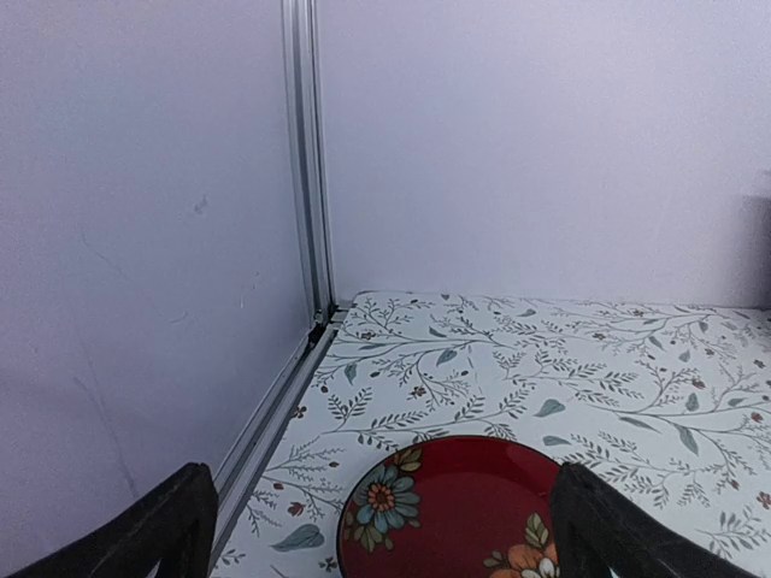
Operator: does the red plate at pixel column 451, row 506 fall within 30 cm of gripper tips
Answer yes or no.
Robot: Yes.
